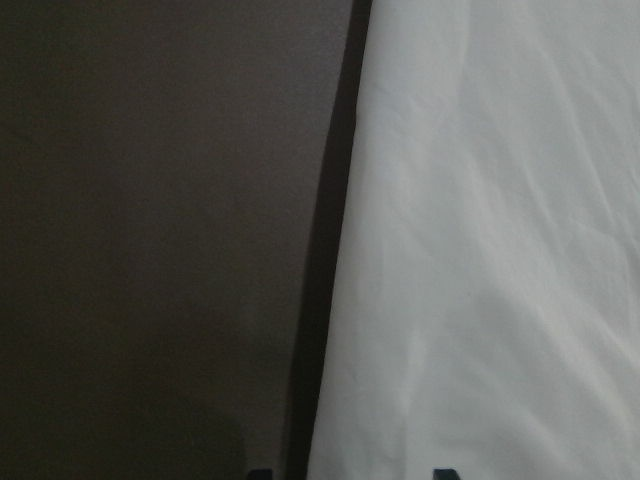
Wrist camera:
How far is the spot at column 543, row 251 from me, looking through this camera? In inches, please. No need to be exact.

9in

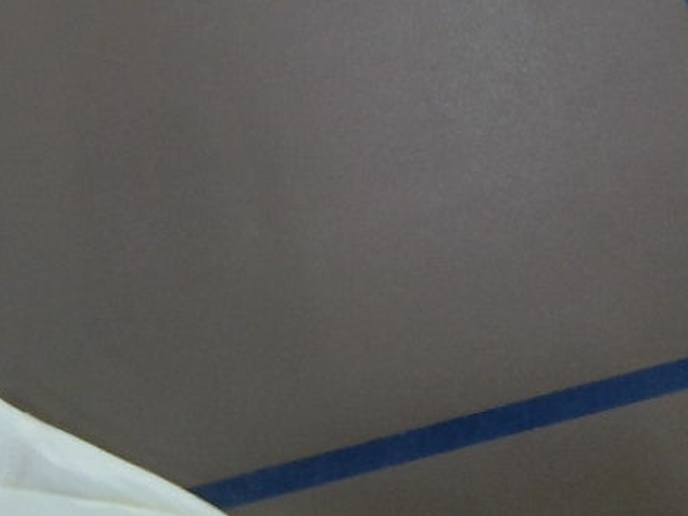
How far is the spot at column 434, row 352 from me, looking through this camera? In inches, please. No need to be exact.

10in

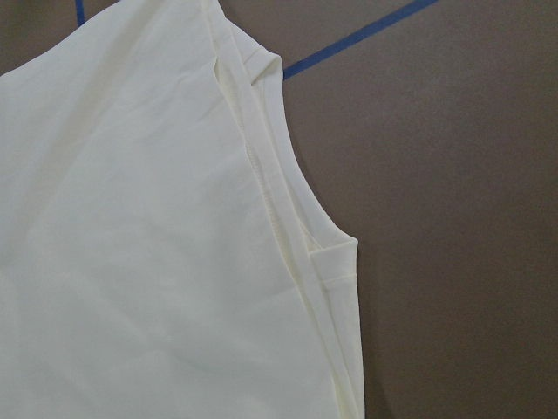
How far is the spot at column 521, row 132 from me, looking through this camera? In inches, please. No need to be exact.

10in

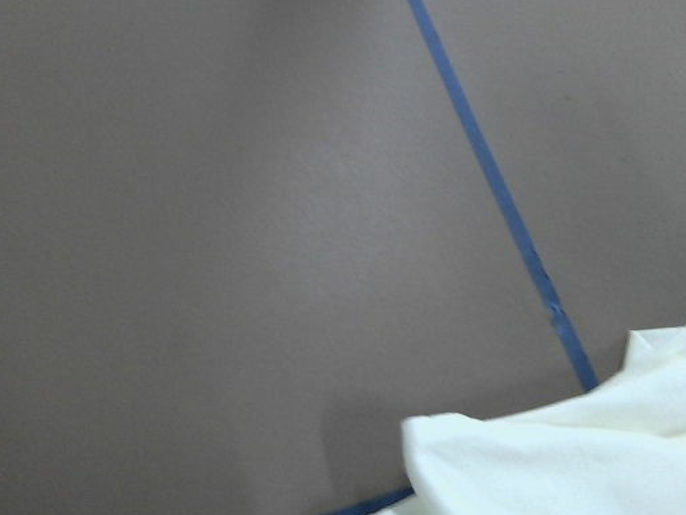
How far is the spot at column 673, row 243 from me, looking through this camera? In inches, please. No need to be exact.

14in

